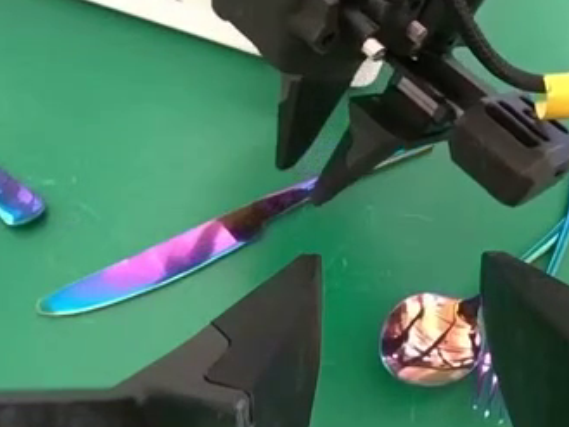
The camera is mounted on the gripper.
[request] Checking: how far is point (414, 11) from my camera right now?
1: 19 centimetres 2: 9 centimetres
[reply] 1
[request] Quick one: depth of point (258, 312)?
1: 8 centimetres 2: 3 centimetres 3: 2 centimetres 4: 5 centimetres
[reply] 1
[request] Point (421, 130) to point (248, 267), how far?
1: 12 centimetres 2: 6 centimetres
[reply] 1
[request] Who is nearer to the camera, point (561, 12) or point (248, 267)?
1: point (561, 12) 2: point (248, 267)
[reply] 2
